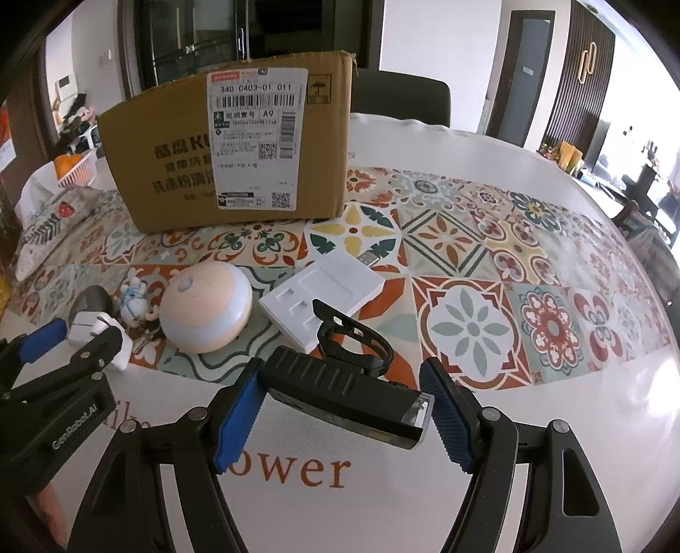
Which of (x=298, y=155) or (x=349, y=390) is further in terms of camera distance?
(x=298, y=155)

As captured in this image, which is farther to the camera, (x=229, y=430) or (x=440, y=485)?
(x=440, y=485)

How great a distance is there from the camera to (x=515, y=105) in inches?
86.22

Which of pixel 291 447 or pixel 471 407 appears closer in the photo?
pixel 471 407

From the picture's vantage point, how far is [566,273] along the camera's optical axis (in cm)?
22.5

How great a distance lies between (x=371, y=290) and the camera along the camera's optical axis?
0.581 feet

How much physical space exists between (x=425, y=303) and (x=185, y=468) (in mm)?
182

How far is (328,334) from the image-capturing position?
0.125 m

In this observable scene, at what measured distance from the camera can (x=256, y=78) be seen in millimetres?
130

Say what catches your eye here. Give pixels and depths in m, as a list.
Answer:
- black ribbed bike light [340,391]: 0.095 m

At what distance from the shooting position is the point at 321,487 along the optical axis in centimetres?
11.5

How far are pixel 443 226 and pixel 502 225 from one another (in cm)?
8.7

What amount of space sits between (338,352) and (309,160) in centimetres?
15.4

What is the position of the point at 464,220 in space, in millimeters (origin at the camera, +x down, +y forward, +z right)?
(-81, 264, 135)

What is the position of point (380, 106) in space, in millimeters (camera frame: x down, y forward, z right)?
(-541, 618, 107)

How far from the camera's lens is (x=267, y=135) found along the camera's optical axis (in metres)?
0.168

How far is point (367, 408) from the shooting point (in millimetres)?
90

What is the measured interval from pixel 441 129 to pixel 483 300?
1.618ft
